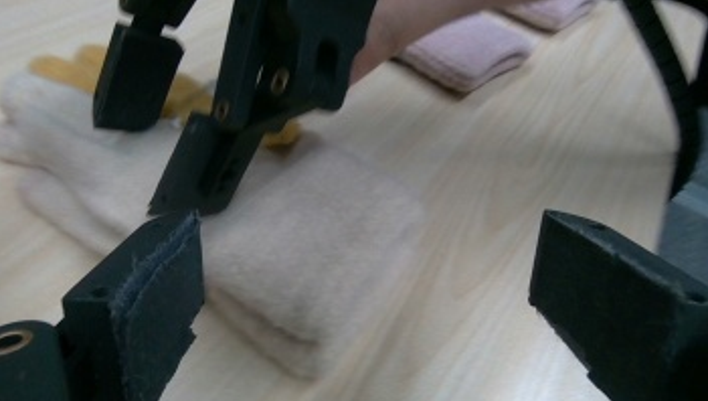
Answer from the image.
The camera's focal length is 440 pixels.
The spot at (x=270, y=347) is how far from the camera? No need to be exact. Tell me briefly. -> Looks like 15 centimetres.
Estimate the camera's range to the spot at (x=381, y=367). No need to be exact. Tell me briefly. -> Approximately 16 centimetres.
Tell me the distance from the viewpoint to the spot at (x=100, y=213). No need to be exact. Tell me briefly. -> Looks like 17 centimetres.
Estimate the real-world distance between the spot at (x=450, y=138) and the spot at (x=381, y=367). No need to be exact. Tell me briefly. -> Close to 14 centimetres.
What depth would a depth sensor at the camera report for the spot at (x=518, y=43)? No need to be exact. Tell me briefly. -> Maybe 29 centimetres.
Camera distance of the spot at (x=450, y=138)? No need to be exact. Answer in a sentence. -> It's about 25 centimetres away.
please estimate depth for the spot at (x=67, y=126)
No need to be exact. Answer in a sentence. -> The camera is 18 centimetres from the spot at (x=67, y=126).
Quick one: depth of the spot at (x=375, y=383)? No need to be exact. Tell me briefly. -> Estimated at 15 centimetres.
